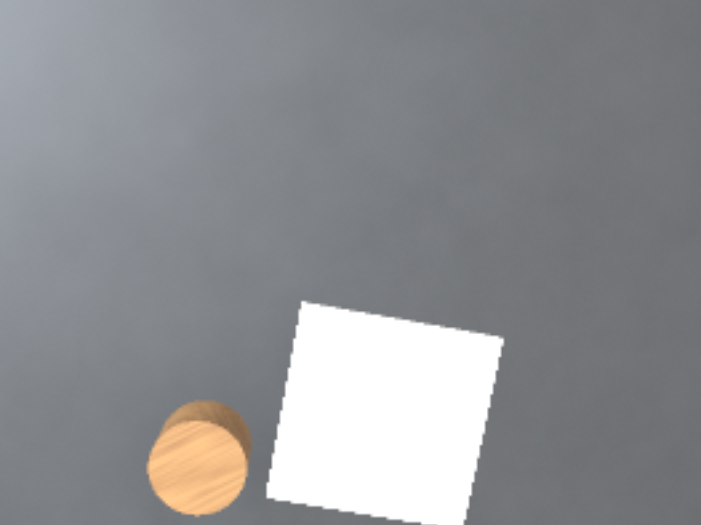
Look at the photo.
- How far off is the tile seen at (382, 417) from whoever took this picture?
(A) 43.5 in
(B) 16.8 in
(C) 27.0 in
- B
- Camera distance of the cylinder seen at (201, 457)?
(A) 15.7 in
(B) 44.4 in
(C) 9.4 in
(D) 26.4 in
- A
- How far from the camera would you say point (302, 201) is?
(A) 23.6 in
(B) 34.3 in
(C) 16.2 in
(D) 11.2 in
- C
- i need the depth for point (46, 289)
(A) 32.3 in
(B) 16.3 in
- B
